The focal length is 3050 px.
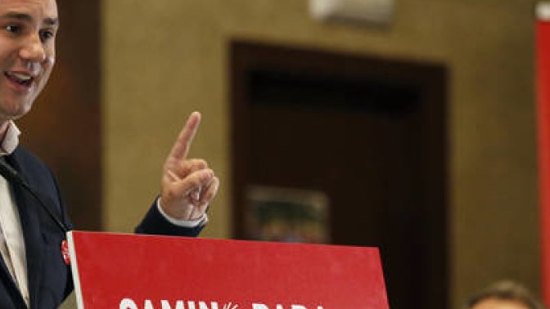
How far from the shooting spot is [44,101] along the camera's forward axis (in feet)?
31.9

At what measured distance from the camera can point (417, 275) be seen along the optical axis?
11.7 meters

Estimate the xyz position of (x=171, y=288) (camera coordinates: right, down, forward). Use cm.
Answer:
(-13, 17, 380)

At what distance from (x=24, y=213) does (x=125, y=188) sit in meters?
5.89

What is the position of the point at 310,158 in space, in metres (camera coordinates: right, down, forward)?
(0.13, 0.02, 11.52)

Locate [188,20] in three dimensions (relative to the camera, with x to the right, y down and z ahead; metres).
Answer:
(-0.30, -0.47, 10.60)

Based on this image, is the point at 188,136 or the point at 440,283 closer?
the point at 188,136

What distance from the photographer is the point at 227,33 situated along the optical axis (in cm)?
1076

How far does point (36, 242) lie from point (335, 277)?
1.43 feet

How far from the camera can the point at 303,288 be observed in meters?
4.03

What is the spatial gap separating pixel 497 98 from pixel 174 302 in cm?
814

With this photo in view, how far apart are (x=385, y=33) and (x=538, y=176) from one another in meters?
0.97

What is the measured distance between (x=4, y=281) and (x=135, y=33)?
634 centimetres

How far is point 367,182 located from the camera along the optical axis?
11.8 m

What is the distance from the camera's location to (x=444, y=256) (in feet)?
38.0

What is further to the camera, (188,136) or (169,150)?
(169,150)

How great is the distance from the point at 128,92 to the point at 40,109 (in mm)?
679

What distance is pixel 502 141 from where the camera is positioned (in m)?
11.9

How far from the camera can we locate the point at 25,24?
13.7ft

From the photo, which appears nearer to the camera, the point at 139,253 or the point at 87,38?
the point at 139,253

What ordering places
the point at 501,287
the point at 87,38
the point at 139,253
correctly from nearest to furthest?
the point at 139,253, the point at 501,287, the point at 87,38

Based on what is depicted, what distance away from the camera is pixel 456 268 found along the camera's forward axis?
11.6m

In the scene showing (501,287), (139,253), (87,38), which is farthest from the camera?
(87,38)
